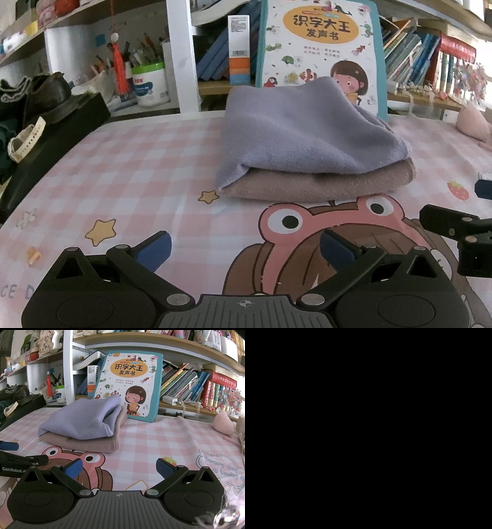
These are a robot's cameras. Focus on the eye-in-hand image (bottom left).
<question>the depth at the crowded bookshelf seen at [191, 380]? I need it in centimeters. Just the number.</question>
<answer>40.4</answer>
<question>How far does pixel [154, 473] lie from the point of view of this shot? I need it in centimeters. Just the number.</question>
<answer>17.6</answer>
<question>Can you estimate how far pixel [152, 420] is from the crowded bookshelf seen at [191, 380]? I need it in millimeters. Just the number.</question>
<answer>305</answer>
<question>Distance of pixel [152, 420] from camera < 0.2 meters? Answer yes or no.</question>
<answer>no</answer>
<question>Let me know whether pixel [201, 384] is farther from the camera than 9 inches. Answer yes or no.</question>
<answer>yes</answer>
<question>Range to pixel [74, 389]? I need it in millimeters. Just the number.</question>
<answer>514</answer>
